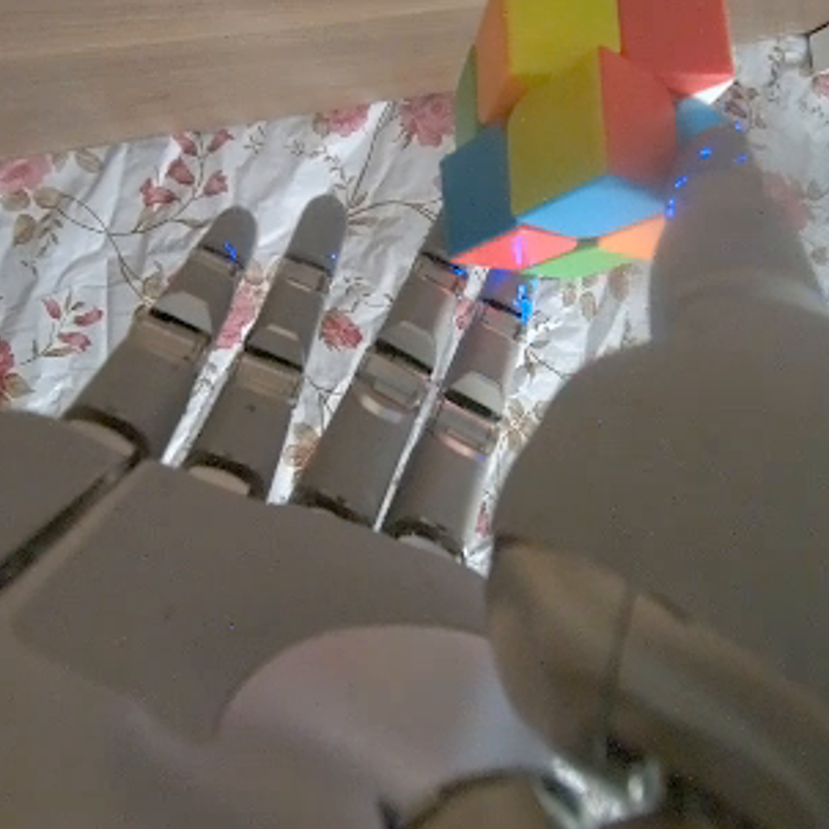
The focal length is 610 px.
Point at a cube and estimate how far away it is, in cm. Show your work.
Location: (591, 124)
Edge pixels: (509, 144), (673, 144)
Apparent size = 673 − 509 = 164 px
Actual size ≈ 3.1 cm
Distance = focal length × actual size ÷ apparent size = 610 × 3.1 ÷ 164 = 11.5 cm
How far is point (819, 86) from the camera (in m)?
0.695
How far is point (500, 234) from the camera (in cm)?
13.4
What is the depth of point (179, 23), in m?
0.355
